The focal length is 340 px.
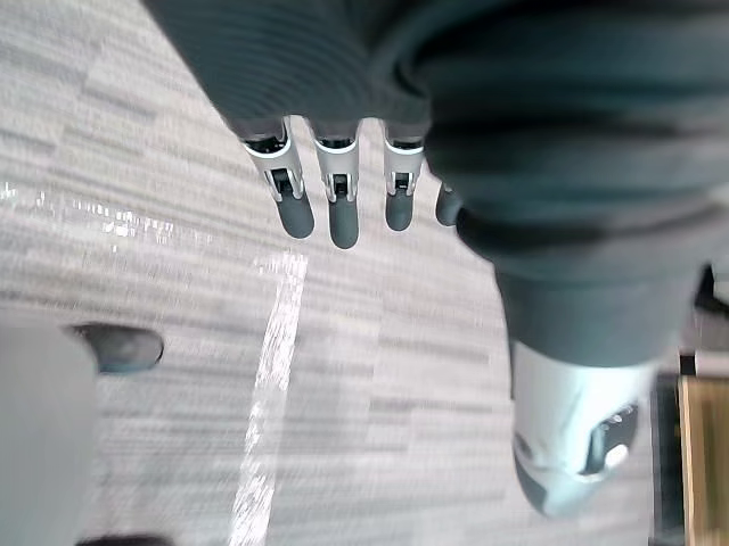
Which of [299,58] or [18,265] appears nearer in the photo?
[299,58]

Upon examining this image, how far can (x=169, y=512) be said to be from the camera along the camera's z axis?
0.47 m

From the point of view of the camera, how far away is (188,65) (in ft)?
0.23

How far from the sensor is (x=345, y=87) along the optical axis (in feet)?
0.23

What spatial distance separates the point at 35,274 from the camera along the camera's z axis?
1.426ft

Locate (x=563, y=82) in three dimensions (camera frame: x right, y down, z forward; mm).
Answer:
(24, -25, 43)

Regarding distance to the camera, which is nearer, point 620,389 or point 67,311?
point 620,389

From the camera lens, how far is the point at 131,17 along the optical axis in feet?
1.75

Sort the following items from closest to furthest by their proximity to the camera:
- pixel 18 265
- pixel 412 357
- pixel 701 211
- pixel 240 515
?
1. pixel 701 211
2. pixel 18 265
3. pixel 240 515
4. pixel 412 357

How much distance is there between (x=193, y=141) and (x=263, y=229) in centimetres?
17.1

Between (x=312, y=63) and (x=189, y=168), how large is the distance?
565 millimetres

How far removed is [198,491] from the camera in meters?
0.49

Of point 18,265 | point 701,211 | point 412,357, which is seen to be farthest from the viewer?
point 412,357

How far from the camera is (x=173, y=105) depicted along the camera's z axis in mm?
542

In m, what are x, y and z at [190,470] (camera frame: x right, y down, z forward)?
(-0.258, 0.266, 0.486)

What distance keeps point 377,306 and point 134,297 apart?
1.277 ft

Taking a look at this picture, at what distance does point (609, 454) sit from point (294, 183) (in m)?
0.13

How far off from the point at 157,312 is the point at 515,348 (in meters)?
0.54

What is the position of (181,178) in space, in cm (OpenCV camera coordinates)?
(-29.5, -16.1, 53.1)

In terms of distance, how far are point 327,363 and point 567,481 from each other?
1.815 feet

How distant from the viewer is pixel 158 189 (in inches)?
20.27

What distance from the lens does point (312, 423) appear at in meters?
0.58

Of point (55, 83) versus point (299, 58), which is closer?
point (299, 58)
